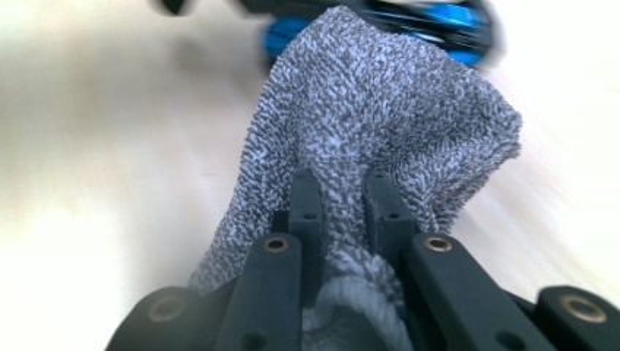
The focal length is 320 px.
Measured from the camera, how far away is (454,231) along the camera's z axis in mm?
170

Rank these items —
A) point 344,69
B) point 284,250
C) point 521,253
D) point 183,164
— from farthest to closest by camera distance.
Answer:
point 183,164 > point 521,253 > point 344,69 > point 284,250

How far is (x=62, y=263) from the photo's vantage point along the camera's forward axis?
169mm

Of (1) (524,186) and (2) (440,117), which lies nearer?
(2) (440,117)

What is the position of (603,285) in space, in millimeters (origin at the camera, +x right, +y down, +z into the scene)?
(145, 55, 157)

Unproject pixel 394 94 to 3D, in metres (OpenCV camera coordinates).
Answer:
(0.027, -0.025, 0.100)

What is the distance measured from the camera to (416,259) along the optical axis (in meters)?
0.067

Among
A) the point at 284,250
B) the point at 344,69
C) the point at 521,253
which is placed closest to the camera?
the point at 284,250

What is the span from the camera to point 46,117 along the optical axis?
213 mm

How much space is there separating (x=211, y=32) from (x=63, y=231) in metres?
0.168

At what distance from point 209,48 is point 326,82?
16.4 centimetres

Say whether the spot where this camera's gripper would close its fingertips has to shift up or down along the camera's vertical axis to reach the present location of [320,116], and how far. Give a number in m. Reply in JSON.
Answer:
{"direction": "up", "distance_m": 0.025}

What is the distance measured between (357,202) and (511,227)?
129 mm

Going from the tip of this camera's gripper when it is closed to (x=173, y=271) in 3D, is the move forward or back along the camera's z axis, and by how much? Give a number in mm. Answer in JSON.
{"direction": "forward", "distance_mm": 54}

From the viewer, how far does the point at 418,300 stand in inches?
2.55

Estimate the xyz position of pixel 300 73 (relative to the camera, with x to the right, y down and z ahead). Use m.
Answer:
(-0.003, -0.037, 0.116)

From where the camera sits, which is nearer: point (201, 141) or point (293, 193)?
point (293, 193)

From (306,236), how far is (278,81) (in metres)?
0.067

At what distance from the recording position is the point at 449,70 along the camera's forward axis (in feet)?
0.389

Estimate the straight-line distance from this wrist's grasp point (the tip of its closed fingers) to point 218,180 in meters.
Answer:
0.098

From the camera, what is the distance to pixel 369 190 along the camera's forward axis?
0.285 ft

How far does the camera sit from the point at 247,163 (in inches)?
4.04

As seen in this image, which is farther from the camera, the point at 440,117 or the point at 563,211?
the point at 563,211

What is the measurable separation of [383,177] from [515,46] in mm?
207

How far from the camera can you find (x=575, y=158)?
187 mm

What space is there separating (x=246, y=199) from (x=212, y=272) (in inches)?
0.92

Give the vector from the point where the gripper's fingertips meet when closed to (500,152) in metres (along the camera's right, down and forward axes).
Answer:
(0.060, -0.015, 0.001)
